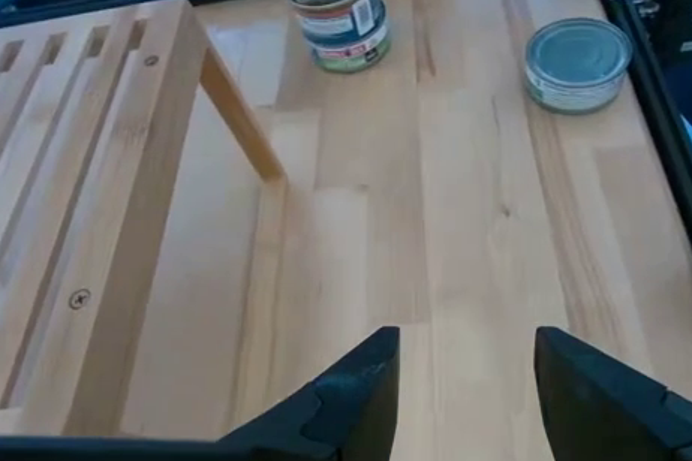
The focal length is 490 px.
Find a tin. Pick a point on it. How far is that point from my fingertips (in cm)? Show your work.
Where the fingertips would meet: at (456, 350), depth ≈ 11.0 cm
Tin: at (578, 50), depth ≈ 40.9 cm
Ahead = object depth − fingertip depth = 40.9 − 11.0 = 29.9 cm
Right of the fingertips ≈ 13.2 cm
Down from the fingertips ≈ -20.3 cm
Distance = √(ahead² + right² + down²) = √(29.9² + 13.2² + (-20.3)²) = 38.5 cm
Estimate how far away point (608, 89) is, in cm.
39.9
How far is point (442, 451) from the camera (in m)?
0.302
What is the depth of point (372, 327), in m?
0.349
